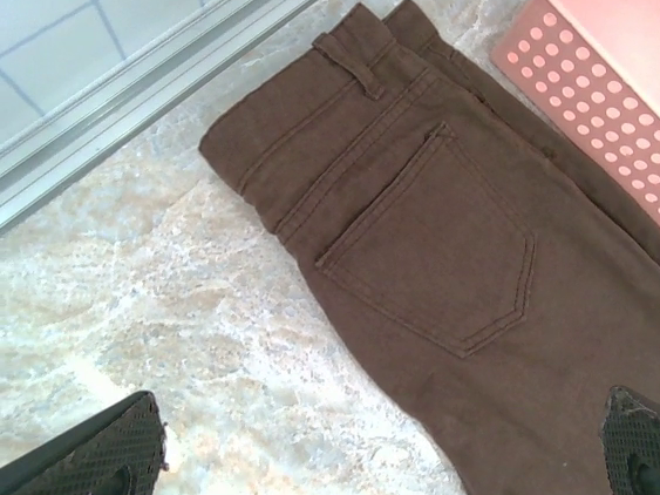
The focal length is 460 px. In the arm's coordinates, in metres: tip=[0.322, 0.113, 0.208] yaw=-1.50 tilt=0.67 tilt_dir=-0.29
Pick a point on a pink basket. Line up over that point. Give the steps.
Pink basket: pixel (634, 59)
Spot straight below the gripper: (296, 357)
Gap right in the image ≈ 0.281 m
Gap up in the image ≈ 0.239 m
Image right, in the arm's axes = (cos(yaw), sin(yaw)) = (cos(-1.50), sin(-1.50)) = (0.071, -0.997)
Image up, in the arm's axes = (-sin(yaw), cos(yaw)) = (0.997, 0.071)
Move = gap right × image right + gap up × image up = 0.281 × (0.071, -0.997) + 0.239 × (0.997, 0.071) = (0.258, -0.263) m
New position = tip + move = (0.322, 0.113) + (0.258, -0.263) = (0.580, -0.150) m
Distance to move = √(0.258² + (-0.263)²) = 0.368 m
Lined up before moving (within 0.02 m)? 0.368 ≥ 0.02, so no
